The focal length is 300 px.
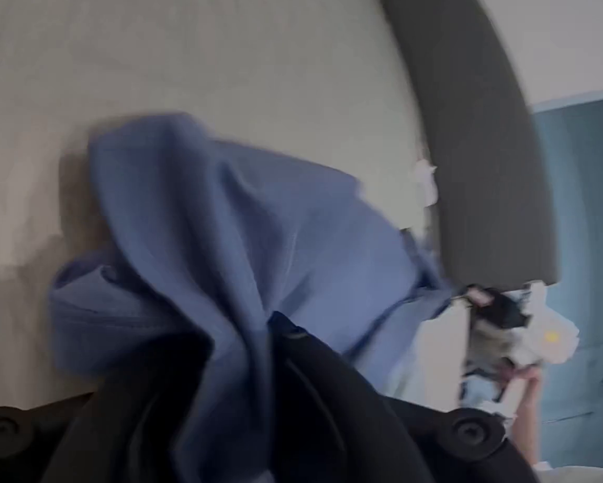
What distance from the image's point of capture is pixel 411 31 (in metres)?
0.93

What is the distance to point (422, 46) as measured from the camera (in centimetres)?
93.0

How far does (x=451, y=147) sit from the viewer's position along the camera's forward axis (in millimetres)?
939

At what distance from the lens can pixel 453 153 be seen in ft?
3.08

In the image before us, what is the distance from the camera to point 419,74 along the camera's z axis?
3.071 ft

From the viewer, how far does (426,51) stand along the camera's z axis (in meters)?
0.93
